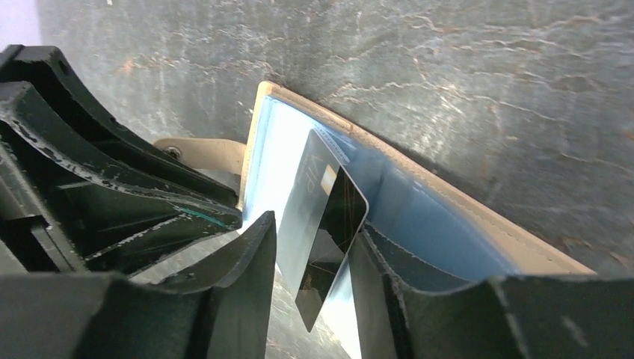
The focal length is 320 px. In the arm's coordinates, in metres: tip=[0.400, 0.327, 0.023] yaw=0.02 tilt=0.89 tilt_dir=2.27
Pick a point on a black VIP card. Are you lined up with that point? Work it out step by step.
Black VIP card: at (327, 205)
Where the gripper would land if lowered vertically: (311, 216)
Error right in the picture ~ 0.014 m
Error up in the picture ~ 0.011 m
Picture right, in the arm's axes = (cos(yaw), sin(yaw)) = (cos(0.02), sin(0.02)) = (1.000, 0.020)
Picture up, in the arm's axes = (-sin(yaw), cos(yaw)) = (-0.020, 1.000)
Move = error right * picture right + error up * picture up = 0.014 * (1.000, 0.020) + 0.011 * (-0.020, 1.000) = (0.014, 0.011) m
Target = tip + move = (0.400, 0.327) + (0.014, 0.011) = (0.414, 0.338) m
Length of the move = sqrt(0.014**2 + 0.011**2) = 0.018 m
Lined up (within 0.02 m)? 0.018 < 0.02, so yes
